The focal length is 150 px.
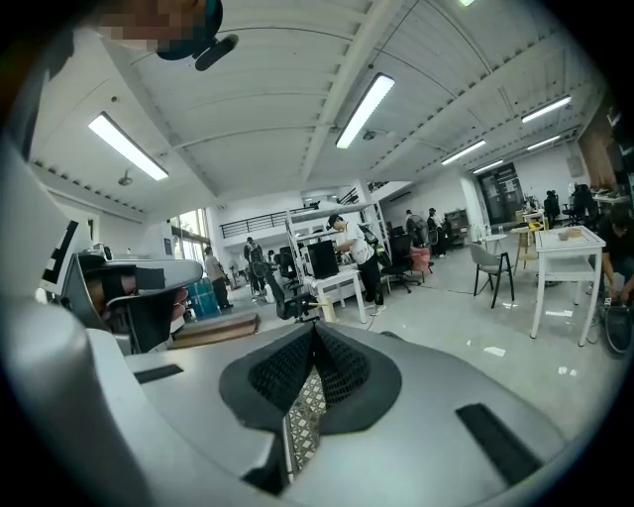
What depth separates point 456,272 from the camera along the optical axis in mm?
2357

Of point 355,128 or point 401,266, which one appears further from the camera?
point 401,266

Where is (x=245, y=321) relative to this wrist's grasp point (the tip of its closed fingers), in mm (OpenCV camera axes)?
(-1289, 1226, 2282)

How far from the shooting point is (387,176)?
377.4cm

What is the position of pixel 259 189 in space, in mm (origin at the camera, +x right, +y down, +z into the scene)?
(-1262, -1316, 2990)

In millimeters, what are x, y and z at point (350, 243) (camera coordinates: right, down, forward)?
(472, -104, 2116)

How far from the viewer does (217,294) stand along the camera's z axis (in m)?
3.217

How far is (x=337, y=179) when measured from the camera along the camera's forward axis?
3444 millimetres

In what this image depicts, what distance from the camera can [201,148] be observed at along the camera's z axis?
1486mm

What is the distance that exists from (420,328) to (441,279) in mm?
1556

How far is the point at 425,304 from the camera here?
5.960 ft

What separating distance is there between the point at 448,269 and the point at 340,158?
10.950 ft

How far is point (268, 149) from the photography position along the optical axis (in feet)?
6.672

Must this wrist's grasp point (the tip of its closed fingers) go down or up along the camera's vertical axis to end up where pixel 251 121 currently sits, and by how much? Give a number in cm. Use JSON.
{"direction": "up", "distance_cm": 163.6}

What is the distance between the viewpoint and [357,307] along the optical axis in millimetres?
2411

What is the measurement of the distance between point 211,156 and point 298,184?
1885 millimetres

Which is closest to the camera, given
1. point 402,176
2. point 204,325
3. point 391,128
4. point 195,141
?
point 195,141

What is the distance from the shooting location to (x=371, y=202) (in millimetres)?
3074

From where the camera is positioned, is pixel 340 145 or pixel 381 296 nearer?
pixel 340 145

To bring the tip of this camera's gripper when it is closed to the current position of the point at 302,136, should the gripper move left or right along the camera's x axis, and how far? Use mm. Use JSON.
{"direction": "left", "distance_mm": 217}

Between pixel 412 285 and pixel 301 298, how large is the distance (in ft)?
7.109

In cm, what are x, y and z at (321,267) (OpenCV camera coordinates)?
(5.3, 22.5, 190.1)

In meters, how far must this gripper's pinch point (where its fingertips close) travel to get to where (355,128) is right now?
2.173

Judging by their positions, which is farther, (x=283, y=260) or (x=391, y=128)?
(x=283, y=260)

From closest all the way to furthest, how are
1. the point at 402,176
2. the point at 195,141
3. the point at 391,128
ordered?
1. the point at 195,141
2. the point at 391,128
3. the point at 402,176

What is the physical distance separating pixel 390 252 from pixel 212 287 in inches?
166.39

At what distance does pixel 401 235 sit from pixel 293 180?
258.5cm
